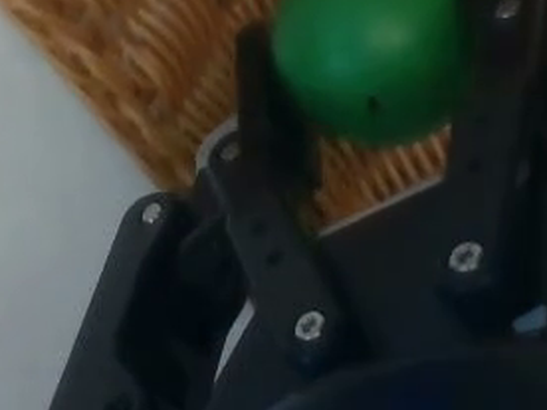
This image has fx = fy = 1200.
**From this vantage point, how far off is the point at (139, 38)?**
About 12.3 in.

**does the point at (84, 306) exceed 7 in in distance from the camera**
Yes.

**Checking: how far is the point at (54, 127) from the point at (68, 161)?**
About 0.5 in.

**For the log: distance between the point at (48, 70) and the point at (84, 306)?**
About 3.6 in.

**Distance of the point at (46, 133) from the lens?**
About 15.0 in.

**How far apart, point to point, are the point at (46, 133) and the point at (139, 38)?**
About 3.2 in.

**How far into the scene is the point at (48, 70), counting from the camera?**
About 14.5 in.

**Give the depth of the point at (54, 127) relative to the camera.**
About 15.0 in.

